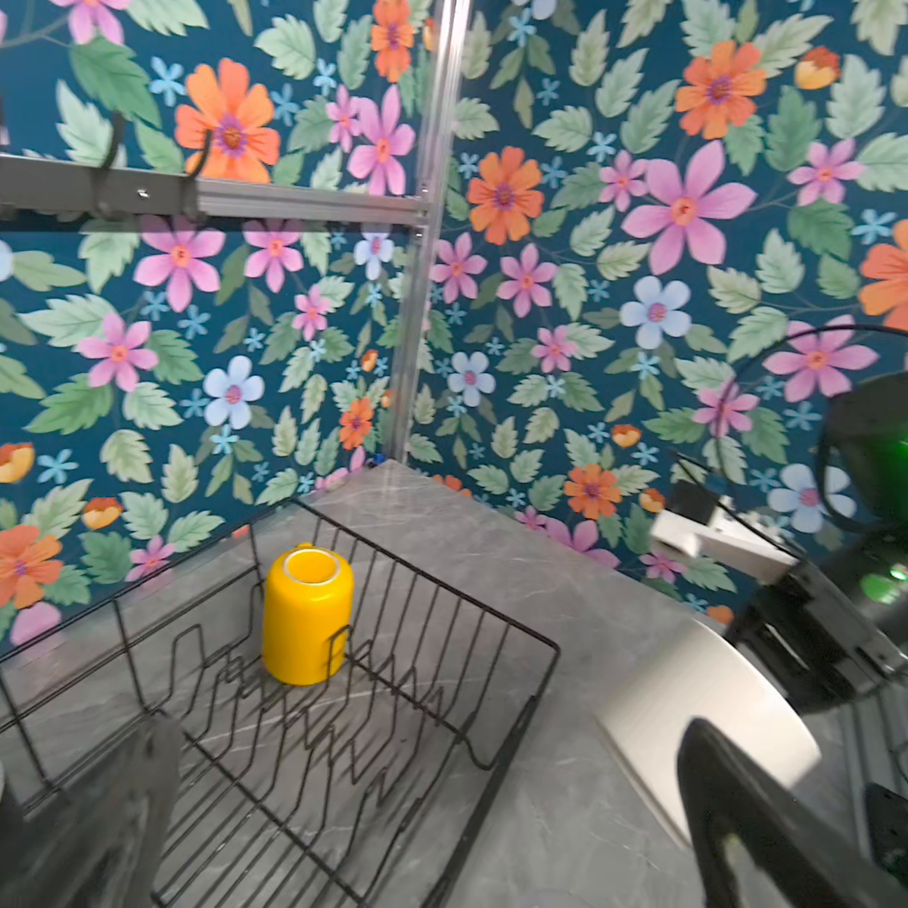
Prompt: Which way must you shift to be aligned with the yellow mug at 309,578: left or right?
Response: left

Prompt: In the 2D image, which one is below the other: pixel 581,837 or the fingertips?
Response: pixel 581,837

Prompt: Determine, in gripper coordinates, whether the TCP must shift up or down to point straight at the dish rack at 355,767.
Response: down

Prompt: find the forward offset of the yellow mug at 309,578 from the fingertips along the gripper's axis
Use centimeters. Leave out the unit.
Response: 31.2

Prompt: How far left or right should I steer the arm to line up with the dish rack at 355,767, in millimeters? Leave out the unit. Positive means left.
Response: 61

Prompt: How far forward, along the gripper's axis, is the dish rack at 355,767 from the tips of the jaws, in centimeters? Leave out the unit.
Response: 22.6

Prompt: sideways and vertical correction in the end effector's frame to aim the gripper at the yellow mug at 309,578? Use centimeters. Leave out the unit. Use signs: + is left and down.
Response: 10.5, 21.3

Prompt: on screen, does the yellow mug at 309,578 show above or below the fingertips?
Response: above

